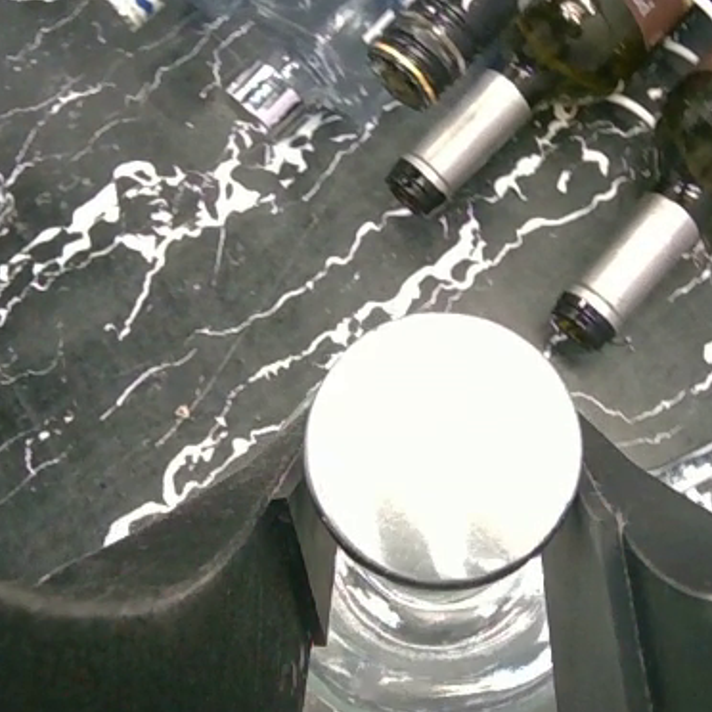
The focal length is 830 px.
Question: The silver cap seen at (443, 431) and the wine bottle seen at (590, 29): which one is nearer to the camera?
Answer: silver cap

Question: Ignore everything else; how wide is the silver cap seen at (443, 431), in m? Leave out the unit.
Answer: 0.033

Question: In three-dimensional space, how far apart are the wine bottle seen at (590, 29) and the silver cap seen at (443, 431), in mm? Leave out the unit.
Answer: 301

